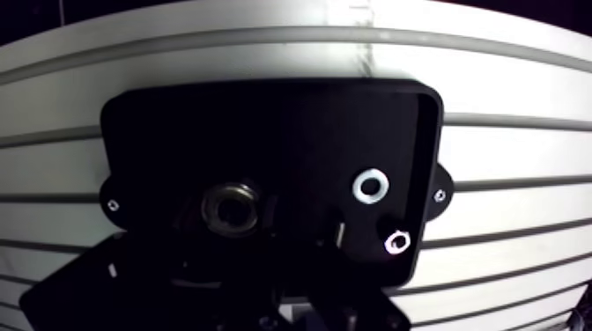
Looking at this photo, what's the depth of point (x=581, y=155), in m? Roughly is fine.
0.21 m.
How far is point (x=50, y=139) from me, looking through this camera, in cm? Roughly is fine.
20 cm.
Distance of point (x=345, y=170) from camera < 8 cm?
No.
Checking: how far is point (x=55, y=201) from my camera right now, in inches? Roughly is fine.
9 in.
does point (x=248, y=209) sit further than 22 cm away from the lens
No.
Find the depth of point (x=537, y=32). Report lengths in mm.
171 mm.
